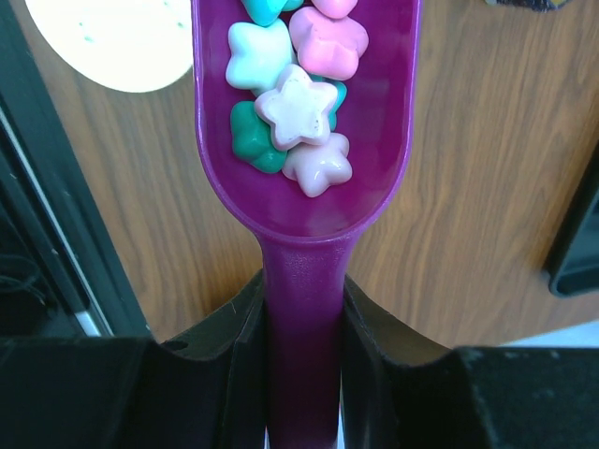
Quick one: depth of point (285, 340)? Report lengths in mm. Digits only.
105
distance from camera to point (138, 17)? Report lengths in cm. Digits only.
19.1
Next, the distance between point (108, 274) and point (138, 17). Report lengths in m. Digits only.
0.196
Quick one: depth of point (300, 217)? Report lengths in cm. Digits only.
10.3
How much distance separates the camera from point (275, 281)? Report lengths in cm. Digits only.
10.2
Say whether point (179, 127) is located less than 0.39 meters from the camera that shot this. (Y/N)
Y
